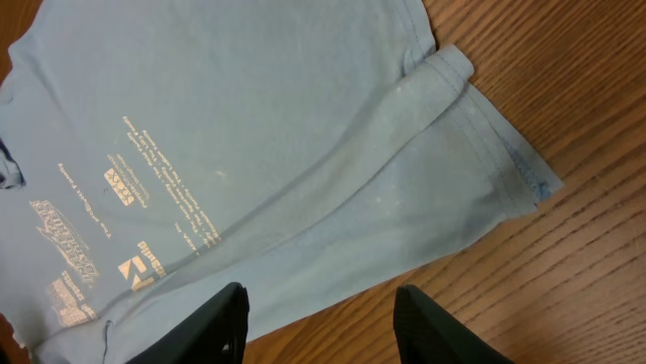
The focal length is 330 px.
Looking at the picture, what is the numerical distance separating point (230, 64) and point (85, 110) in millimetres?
182

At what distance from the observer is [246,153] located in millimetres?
269

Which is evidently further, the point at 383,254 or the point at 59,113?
the point at 59,113

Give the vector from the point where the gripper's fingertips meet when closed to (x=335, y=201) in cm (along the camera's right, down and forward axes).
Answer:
(1.2, -1.9, 15.6)

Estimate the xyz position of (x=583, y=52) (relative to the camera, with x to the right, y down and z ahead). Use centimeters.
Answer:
(14.3, -7.0, 17.6)

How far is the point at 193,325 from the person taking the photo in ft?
0.22

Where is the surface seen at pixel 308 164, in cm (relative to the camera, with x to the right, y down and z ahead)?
(-0.9, -1.3, 25.2)

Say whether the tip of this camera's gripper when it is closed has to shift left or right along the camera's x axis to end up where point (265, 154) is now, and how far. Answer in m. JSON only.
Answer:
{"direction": "left", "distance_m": 0.043}

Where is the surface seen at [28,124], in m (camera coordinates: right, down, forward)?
(-0.326, -0.063, 0.363)

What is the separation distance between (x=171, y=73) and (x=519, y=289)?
31.3cm

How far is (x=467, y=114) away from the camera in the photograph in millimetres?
204

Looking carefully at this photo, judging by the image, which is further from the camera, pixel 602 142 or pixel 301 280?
pixel 301 280

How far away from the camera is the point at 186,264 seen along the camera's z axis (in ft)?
1.08

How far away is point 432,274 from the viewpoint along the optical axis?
0.24m

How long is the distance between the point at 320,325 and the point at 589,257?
20.4 centimetres

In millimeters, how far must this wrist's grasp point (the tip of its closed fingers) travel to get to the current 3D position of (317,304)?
201

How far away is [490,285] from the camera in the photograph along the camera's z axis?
0.23m

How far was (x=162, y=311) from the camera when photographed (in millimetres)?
360

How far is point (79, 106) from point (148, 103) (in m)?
0.10

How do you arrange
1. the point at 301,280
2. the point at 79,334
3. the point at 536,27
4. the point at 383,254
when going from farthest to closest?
the point at 79,334, the point at 301,280, the point at 383,254, the point at 536,27

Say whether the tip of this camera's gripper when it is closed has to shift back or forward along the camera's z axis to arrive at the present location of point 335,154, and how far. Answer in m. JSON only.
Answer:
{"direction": "forward", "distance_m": 0.147}

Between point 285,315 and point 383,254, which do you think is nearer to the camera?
point 383,254

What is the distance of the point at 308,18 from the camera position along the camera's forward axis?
22.4 centimetres

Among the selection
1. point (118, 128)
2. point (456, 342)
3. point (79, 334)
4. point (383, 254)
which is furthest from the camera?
point (79, 334)

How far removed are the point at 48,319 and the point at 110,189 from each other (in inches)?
10.57

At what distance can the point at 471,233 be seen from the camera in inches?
8.70

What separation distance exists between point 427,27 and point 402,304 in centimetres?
17.4
